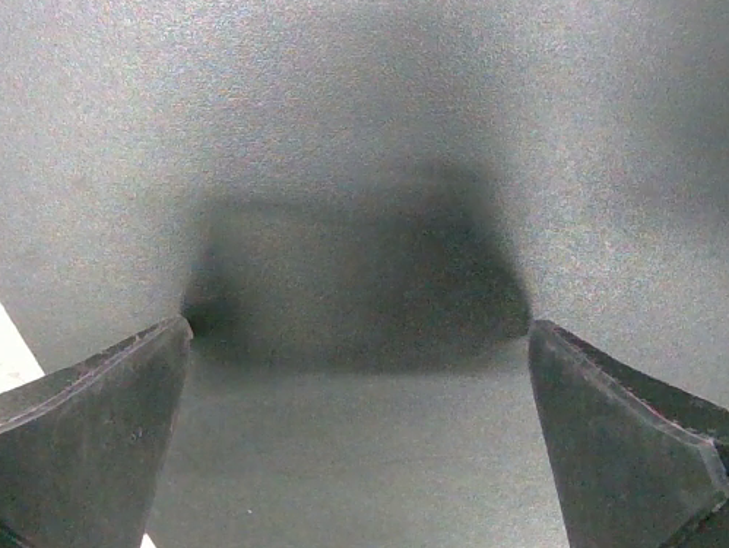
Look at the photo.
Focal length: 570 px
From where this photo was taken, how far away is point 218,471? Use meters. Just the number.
0.178
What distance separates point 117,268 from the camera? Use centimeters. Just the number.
14.8
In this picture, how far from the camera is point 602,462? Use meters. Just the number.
0.099
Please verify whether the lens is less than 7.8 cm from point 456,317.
Nope
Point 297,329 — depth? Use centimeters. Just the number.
15.6
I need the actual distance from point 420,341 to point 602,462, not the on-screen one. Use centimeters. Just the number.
6.5
